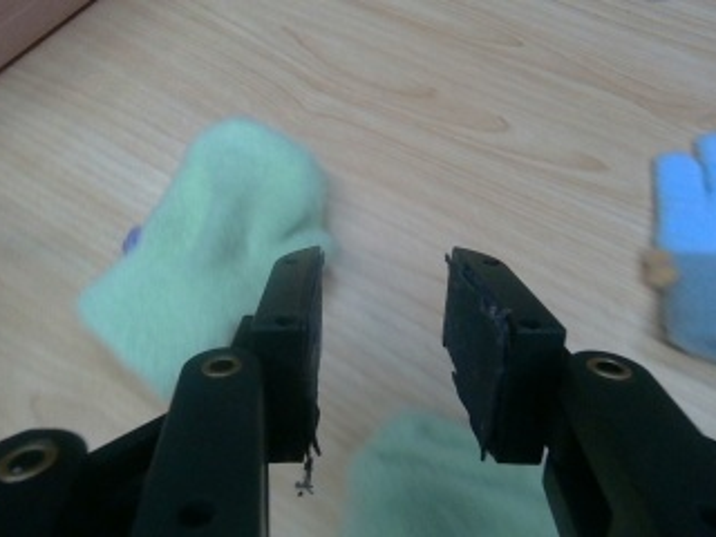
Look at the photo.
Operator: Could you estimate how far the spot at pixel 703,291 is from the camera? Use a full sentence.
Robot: The depth of the spot at pixel 703,291 is 19.4 cm.
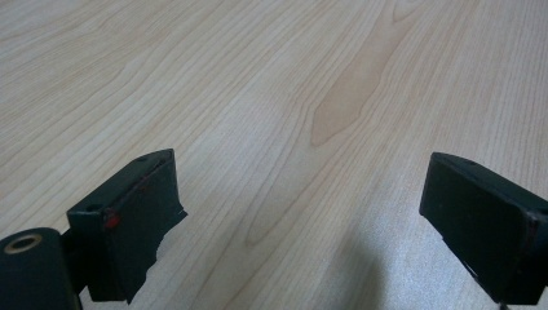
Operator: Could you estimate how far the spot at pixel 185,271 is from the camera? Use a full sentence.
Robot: The depth of the spot at pixel 185,271 is 11.2 cm.
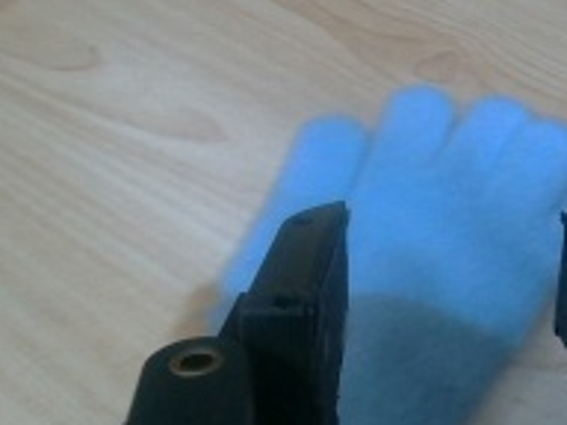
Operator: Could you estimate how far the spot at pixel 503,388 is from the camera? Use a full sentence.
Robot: The depth of the spot at pixel 503,388 is 14.4 cm.
